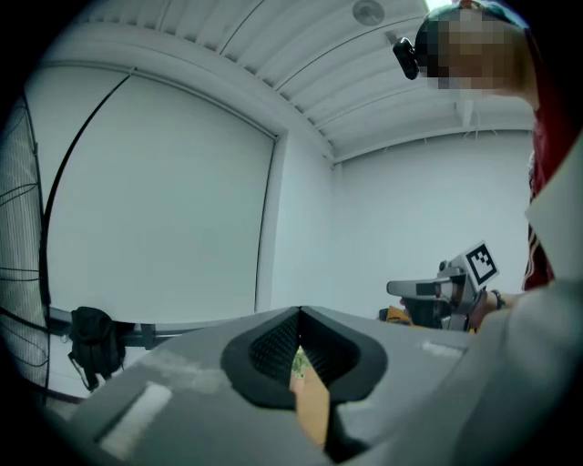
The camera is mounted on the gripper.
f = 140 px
Could you estimate how far point (x=322, y=117) is from the camera? 142.9 cm
Tell me whether point (x=328, y=123) is closer to the camera than point (x=239, y=161). Reply YES or NO. NO
In this image, which is closer: point (x=248, y=259) or point (x=317, y=138)? point (x=248, y=259)
Tell me the distance from the camera to point (x=168, y=206). 73.8 cm
